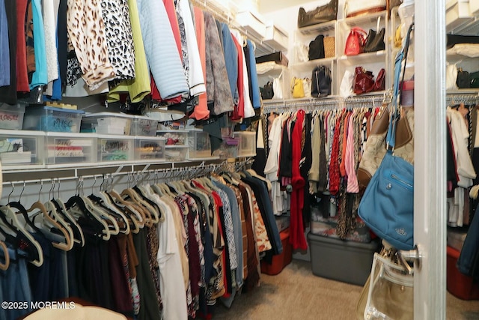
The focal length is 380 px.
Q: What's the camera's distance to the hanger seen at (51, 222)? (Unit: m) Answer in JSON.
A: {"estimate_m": 1.55}
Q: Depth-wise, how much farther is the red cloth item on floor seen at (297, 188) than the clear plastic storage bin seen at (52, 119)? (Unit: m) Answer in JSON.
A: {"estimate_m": 1.39}
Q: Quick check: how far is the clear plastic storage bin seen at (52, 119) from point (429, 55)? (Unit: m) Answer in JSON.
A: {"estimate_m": 1.44}
